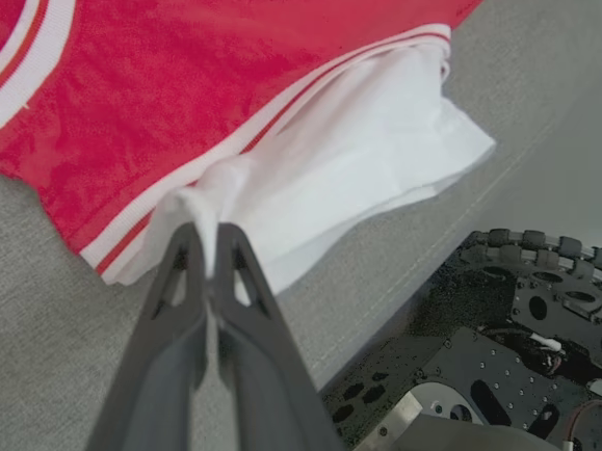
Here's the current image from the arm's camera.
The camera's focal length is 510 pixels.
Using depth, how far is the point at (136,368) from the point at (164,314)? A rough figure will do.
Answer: Around 12mm.
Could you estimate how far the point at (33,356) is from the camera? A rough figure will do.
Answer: Roughly 153mm.
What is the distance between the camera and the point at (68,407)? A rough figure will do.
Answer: 158mm.
